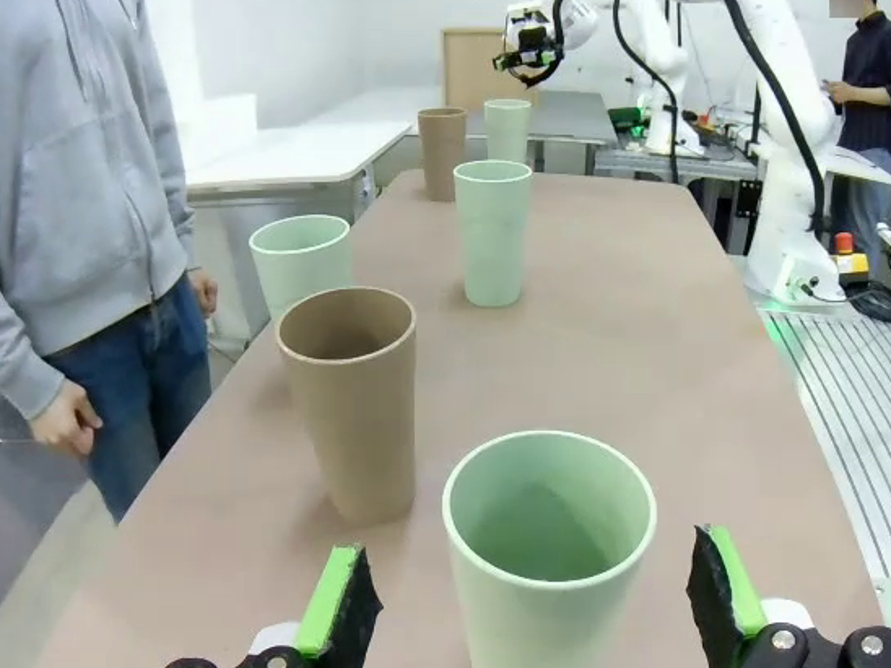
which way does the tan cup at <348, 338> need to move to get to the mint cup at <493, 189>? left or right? right
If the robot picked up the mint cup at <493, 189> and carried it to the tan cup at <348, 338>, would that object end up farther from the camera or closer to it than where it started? closer
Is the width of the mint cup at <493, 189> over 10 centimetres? no
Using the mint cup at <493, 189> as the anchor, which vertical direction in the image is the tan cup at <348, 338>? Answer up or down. down
